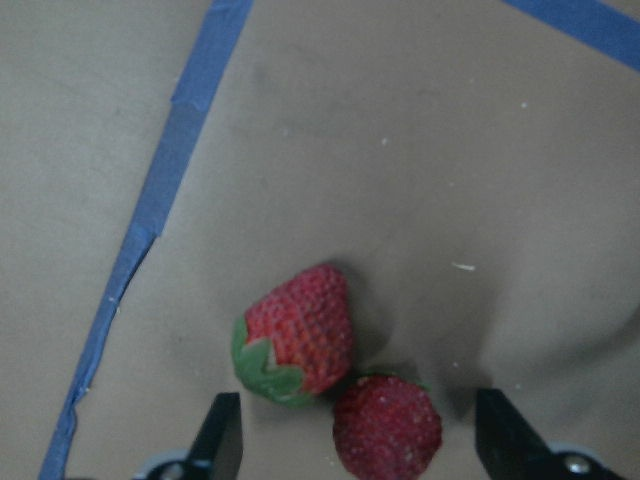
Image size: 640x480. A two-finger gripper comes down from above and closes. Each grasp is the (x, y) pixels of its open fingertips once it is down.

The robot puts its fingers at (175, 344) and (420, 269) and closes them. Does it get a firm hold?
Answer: Yes

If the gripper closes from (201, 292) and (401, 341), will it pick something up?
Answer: Yes

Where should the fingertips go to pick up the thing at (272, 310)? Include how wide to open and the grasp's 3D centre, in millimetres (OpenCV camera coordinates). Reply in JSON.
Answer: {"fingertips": [[275, 222], [320, 414]], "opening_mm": 61, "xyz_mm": [-6, 24, 135]}

